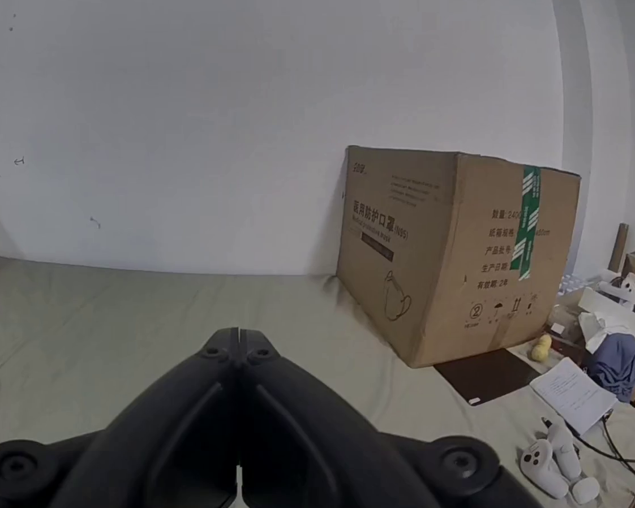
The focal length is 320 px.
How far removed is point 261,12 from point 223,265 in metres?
0.942

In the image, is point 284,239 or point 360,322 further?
point 284,239

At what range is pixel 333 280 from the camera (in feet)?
3.991

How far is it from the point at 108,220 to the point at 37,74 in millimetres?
639

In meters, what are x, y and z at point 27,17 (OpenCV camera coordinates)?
(-1.034, -0.859, 0.605)

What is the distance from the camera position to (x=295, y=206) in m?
1.169

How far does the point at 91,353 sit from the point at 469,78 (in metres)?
1.667

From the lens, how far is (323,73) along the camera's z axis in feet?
3.401

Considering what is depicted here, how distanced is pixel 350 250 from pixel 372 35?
0.817 metres

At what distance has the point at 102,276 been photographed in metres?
0.923

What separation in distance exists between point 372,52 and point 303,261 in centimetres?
84.5

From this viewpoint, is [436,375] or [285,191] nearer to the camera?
[436,375]

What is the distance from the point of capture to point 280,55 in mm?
971

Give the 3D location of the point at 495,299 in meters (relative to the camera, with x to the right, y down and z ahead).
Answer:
(0.453, 0.127, 0.753)

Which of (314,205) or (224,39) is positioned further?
(314,205)

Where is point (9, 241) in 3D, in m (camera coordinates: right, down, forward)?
(-1.191, 0.006, 0.865)

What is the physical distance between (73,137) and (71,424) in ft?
3.136

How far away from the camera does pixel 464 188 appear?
62.6 centimetres

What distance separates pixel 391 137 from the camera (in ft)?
3.919

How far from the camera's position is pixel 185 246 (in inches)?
43.15

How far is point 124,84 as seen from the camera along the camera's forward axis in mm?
842
